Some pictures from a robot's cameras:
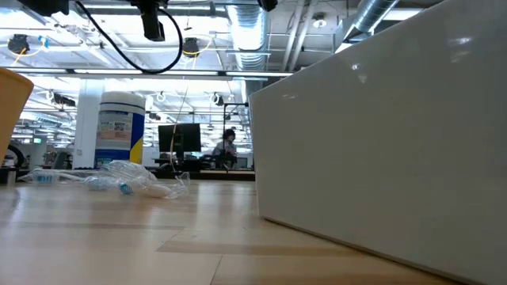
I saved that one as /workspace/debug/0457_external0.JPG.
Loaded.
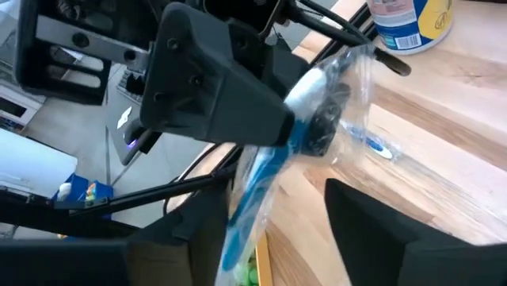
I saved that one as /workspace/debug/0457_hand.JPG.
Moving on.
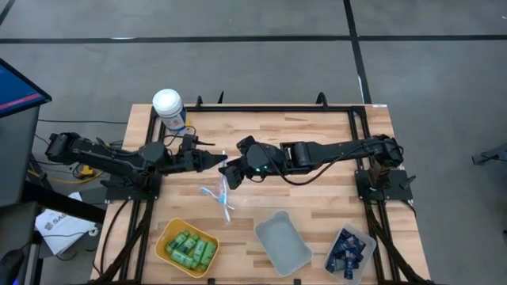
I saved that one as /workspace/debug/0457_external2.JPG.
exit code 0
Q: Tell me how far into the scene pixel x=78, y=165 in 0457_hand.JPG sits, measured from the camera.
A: 382.2 cm.
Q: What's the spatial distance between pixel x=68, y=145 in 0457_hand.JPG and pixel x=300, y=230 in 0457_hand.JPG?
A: 533.1 cm.
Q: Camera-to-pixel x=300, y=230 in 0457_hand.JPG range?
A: 41.8 cm.
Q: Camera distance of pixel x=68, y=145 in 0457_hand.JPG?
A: 453.9 cm.
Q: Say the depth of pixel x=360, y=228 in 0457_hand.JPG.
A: 7.6 cm.
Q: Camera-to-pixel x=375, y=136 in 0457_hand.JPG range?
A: 41.5 cm.
